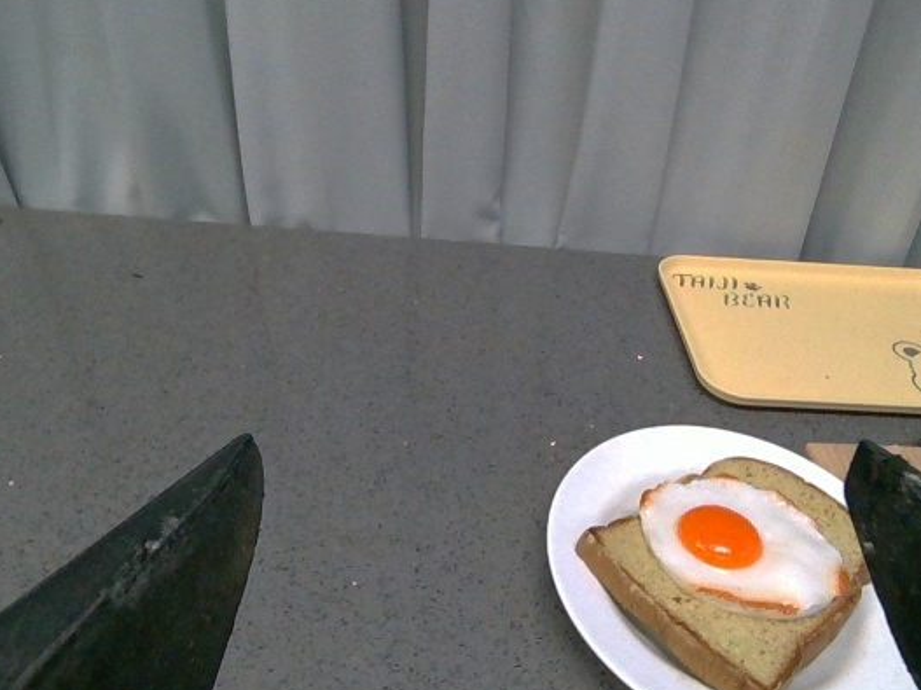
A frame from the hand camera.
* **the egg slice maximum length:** 11 cm
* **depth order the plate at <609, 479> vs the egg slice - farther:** The plate
